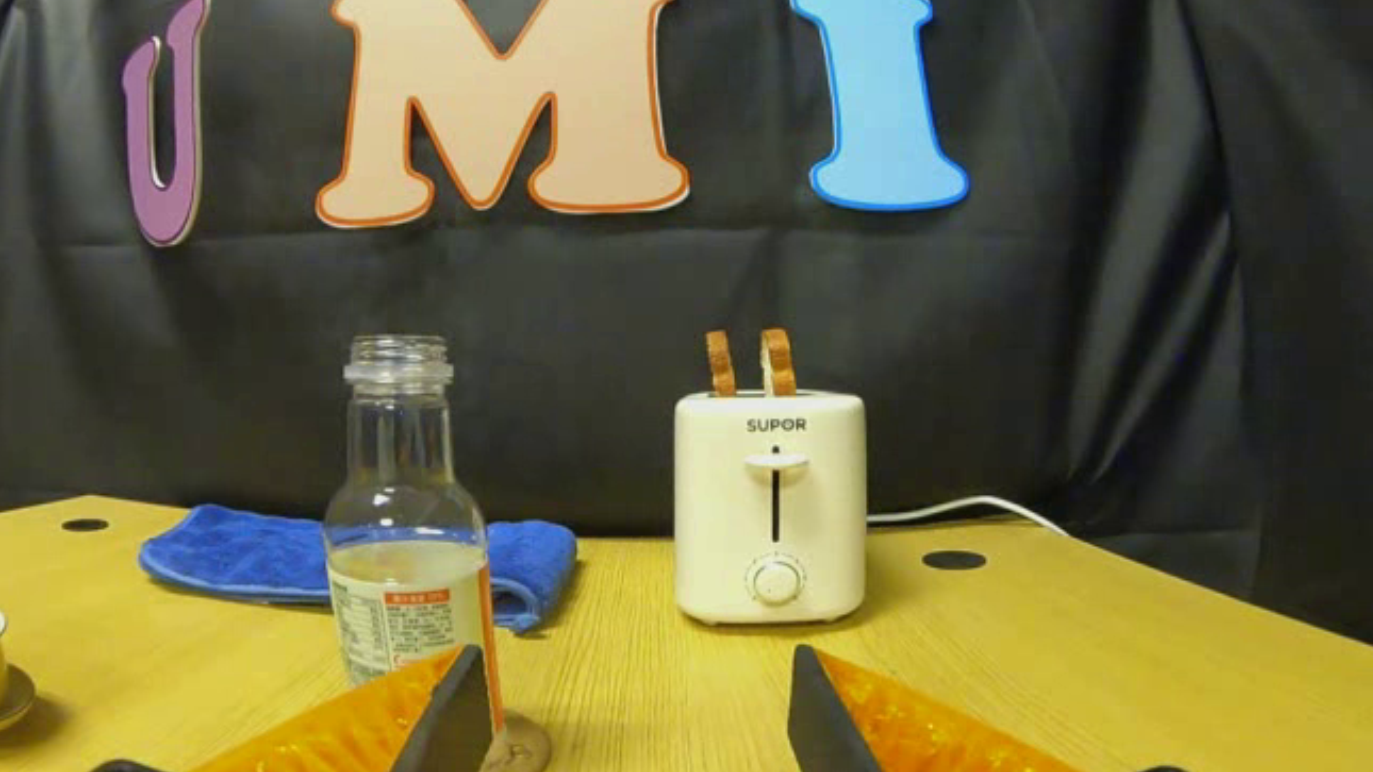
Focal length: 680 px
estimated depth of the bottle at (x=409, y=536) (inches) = 8
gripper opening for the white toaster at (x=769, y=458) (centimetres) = 12
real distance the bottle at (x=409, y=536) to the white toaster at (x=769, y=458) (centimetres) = 23
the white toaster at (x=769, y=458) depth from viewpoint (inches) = 15
